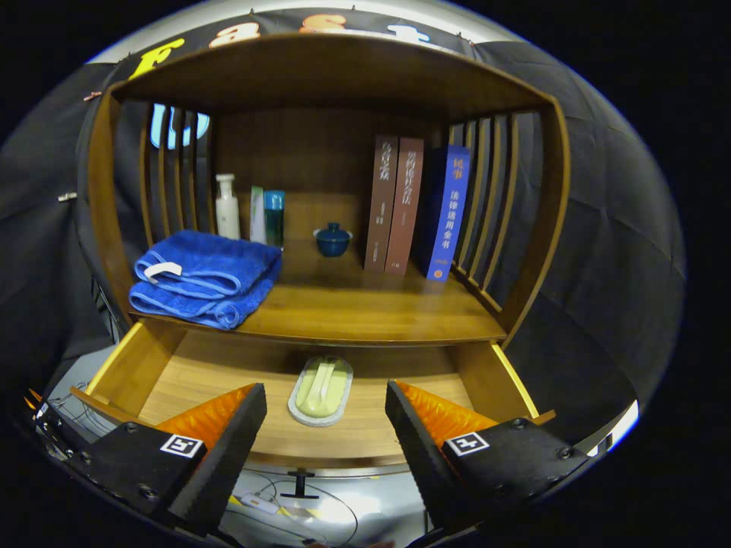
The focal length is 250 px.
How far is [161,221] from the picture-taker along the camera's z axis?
0.304 metres

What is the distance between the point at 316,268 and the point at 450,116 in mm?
467

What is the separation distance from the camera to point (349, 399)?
303 mm

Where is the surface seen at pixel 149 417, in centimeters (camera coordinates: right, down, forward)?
(-28.3, 22.6, 18.1)

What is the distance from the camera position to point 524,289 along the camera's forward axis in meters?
0.272

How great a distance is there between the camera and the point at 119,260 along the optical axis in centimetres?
20.2

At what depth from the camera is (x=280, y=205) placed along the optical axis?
1.341 feet

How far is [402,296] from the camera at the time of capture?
37.3 cm

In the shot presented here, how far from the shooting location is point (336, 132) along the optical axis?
17.74 inches

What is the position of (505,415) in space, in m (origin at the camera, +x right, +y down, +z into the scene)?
(0.188, 0.199, 0.228)

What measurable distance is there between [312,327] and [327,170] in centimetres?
39.1

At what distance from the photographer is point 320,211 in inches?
21.07

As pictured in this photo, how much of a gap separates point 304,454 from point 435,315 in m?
0.266

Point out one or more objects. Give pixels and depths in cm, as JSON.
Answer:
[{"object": "countertop", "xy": [360, 308], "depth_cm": 33.0}, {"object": "pale green soap dish", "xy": [320, 391], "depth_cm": 28.5}]

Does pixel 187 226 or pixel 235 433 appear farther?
pixel 187 226

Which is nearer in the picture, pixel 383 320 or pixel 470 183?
pixel 383 320

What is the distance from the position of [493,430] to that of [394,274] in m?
0.381

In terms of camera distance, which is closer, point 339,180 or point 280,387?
point 280,387
